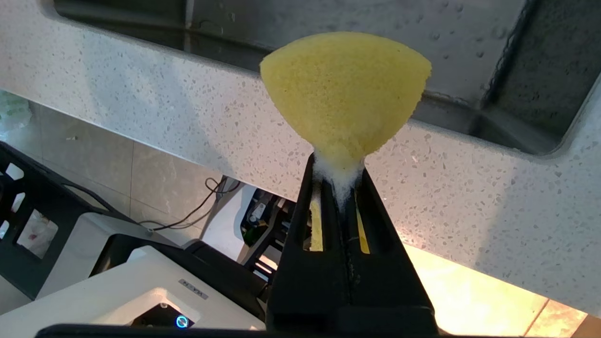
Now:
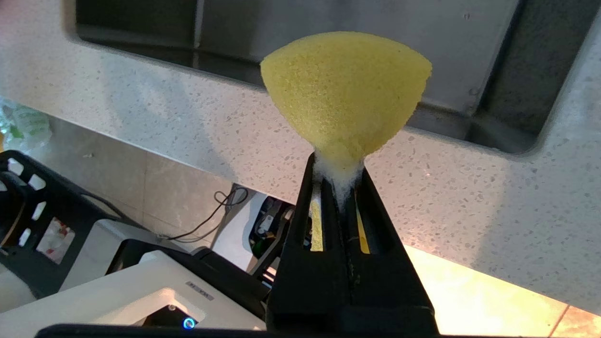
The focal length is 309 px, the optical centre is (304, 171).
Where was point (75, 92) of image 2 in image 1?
[55, 75]
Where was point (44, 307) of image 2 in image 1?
[24, 316]
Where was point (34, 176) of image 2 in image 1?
[11, 165]
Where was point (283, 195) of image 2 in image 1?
[285, 193]
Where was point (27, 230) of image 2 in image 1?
[5, 223]
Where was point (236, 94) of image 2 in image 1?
[235, 83]
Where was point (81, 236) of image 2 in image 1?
[65, 230]
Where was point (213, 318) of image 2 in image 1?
[208, 318]
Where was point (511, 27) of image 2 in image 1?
[527, 16]
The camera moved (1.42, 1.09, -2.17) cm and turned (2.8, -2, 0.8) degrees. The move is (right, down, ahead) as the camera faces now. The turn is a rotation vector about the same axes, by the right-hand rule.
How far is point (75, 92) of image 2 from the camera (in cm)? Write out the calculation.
In image 1: (55, 75)
Lens distortion: small
Corrected for the turn = (55, 75) rotated by (-2.8, 2, -0.8) degrees = (74, 97)
Shift in y = 97 − 92 = 5 px, too small to triangulate
Depth by eye ≈ 37.7 cm
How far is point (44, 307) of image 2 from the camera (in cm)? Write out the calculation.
In image 1: (24, 316)
Lens distortion: small
Corrected for the turn = (24, 316) rotated by (-2.8, 2, -0.8) degrees = (39, 334)
Shift in y = 334 − 307 = 27 px
Pixels from centre = 334 − 171 = 163 px
Depth = (focal length × move down − pixels from centre × move ahead) ÷ shift = (309 × 1.09 − 163 × (-2.17)) ÷ 27 = (336.81 − (-353.71)) ÷ 27 = 690.52 ÷ 27 = 25.6 cm
